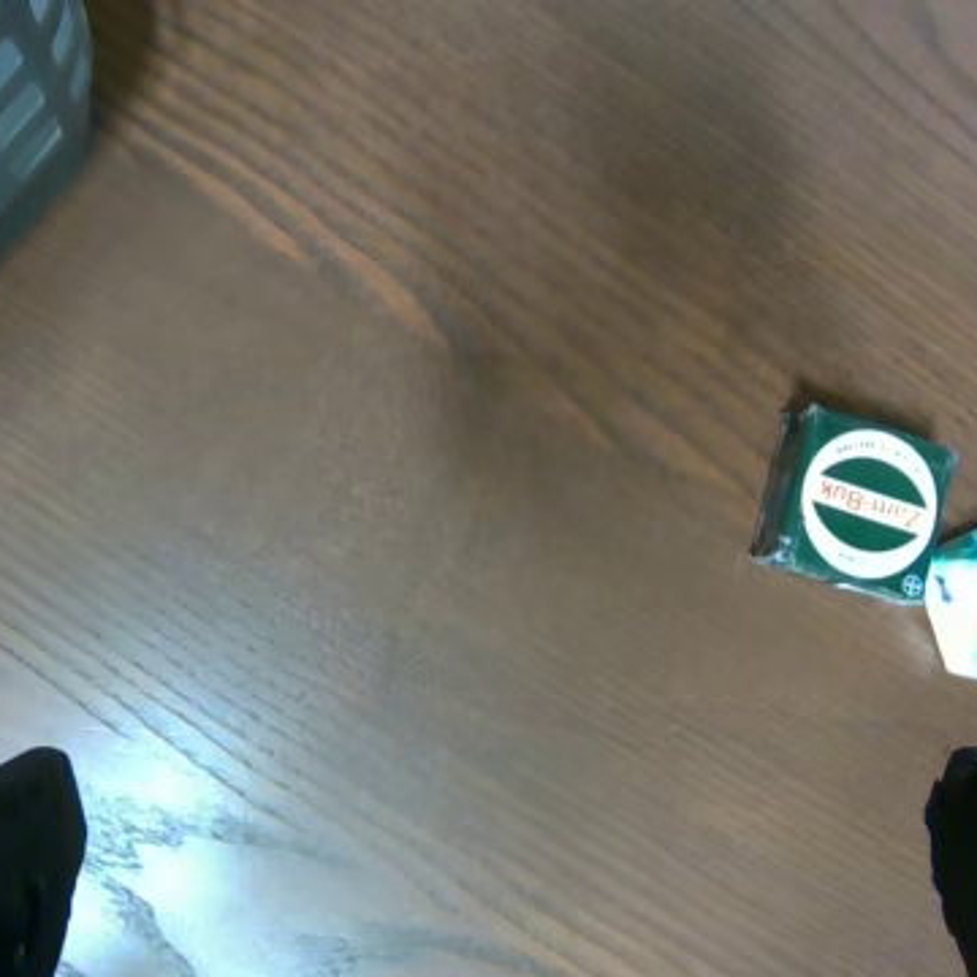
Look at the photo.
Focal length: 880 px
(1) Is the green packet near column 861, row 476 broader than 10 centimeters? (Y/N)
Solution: N
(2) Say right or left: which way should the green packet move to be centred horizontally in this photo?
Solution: left
